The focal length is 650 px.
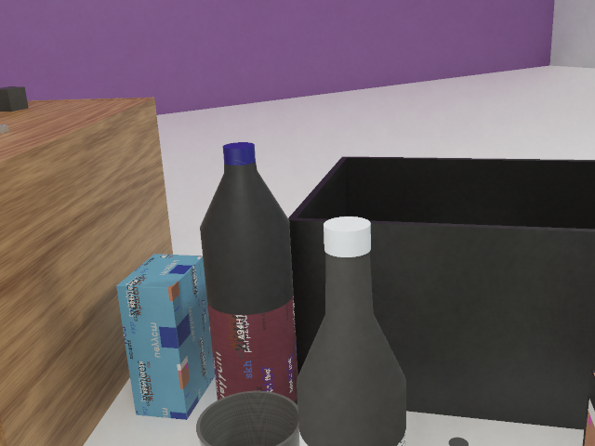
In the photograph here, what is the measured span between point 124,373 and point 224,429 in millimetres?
259

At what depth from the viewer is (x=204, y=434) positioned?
56.6 centimetres

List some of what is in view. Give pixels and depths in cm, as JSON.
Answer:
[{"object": "box", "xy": [166, 334], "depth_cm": 69.9}, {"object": "block", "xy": [9, 98], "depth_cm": 84.0}, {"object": "bottle", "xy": [249, 282], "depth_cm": 61.4}]

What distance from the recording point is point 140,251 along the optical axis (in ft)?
2.821

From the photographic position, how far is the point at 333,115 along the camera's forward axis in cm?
266.2

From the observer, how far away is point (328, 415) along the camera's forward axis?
42.0cm

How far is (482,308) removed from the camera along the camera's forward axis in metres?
0.661

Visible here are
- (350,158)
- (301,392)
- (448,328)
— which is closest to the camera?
(301,392)

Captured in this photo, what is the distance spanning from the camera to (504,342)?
0.667 metres

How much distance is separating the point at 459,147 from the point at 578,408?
140.3cm

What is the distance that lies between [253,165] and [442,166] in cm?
39.1

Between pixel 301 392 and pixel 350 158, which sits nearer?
pixel 301 392

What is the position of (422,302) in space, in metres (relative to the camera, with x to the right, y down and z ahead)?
(0.131, 0.083, 0.676)

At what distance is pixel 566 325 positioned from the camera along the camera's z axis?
0.644 m

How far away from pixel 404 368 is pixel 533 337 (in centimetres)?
13.9

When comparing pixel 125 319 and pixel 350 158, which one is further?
pixel 350 158

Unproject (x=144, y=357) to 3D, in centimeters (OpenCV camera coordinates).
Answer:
(-16.7, 14.7, 71.5)

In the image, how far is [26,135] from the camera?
67.2 centimetres
